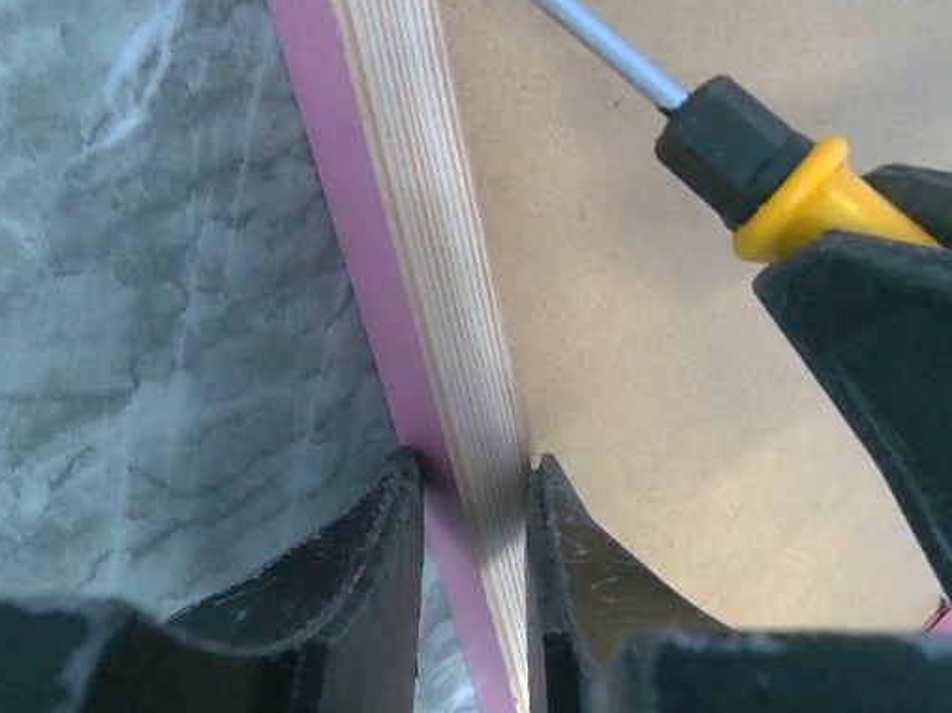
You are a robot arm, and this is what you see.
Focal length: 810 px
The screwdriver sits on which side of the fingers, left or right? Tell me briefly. It's right for the screwdriver.
